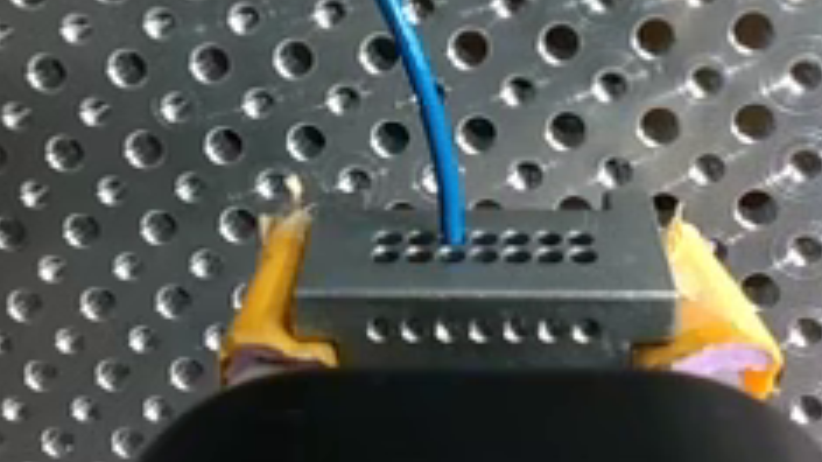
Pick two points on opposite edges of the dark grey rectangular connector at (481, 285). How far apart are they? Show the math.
True size ≈ 4.3 cm
Edge pixels: (294, 293), (668, 279)
Size in the image = sqrt((668 - 294)^2 + (293 - 279)^2) = 374 px
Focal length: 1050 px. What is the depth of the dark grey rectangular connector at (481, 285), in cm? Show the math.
Depth = focal length * true size / size in the image = 1050 * 4.3 / 374 = 12.1 cm
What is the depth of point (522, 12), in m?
0.226
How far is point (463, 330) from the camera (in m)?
0.121
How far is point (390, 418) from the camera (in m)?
0.084
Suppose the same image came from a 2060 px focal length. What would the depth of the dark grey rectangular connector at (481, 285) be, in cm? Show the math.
Depth = focal length * true size / size in the image = 2060 * 4.3 / 374 = 23.7 cm
